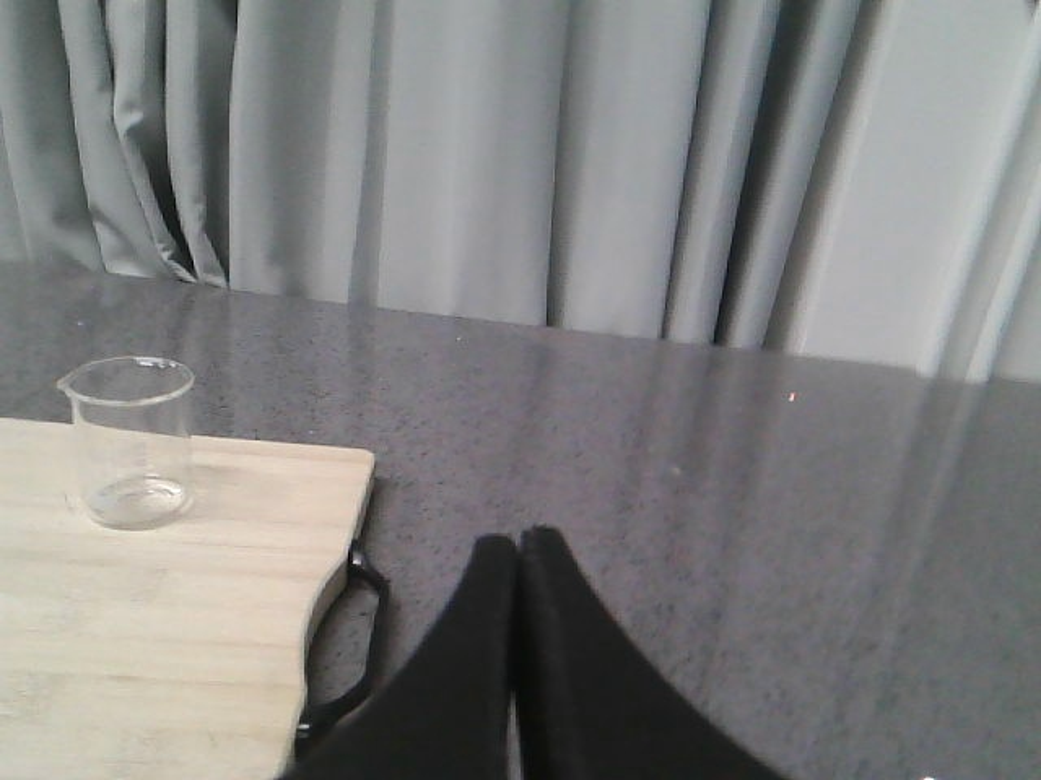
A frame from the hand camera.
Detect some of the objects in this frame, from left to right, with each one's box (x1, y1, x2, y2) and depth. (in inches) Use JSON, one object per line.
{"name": "light wooden board", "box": [0, 418, 374, 780], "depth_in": 10.8}
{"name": "gray curtain", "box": [0, 0, 1041, 379], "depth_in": 28.0}
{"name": "clear glass cup", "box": [57, 356, 195, 530], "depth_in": 12.7}

